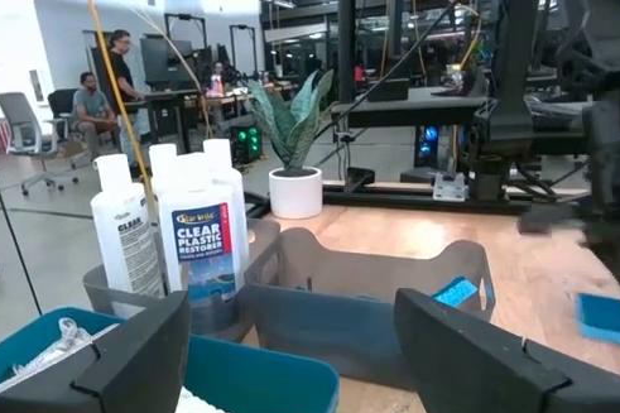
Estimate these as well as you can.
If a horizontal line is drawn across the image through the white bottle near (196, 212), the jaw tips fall below it.
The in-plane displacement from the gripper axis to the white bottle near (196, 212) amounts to 57 mm to the left and 45 mm down.
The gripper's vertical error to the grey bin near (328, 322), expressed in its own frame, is 120 mm down.
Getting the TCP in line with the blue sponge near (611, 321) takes 313 mm to the right and 144 mm down.
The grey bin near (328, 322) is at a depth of 319 mm.
